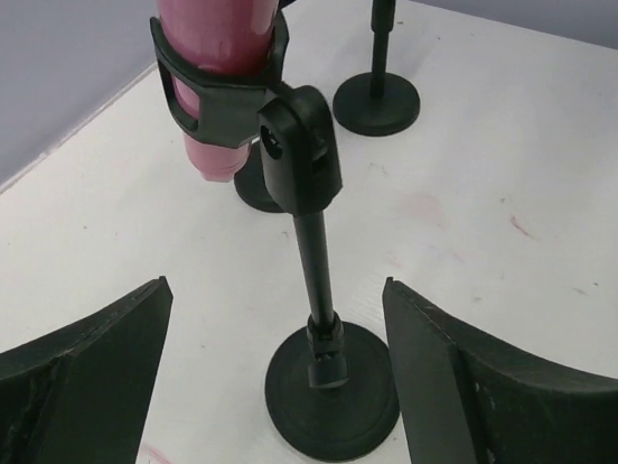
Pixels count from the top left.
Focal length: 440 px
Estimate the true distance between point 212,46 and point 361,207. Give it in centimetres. 36.8 cm
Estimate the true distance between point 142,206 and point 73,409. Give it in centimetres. 45.1 cm
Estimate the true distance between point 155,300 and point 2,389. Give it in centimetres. 6.9 cm
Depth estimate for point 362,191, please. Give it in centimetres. 49.3 cm
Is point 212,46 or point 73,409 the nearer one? Point 73,409
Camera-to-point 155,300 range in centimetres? 13.2 cm
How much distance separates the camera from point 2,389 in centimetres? 6.3 cm
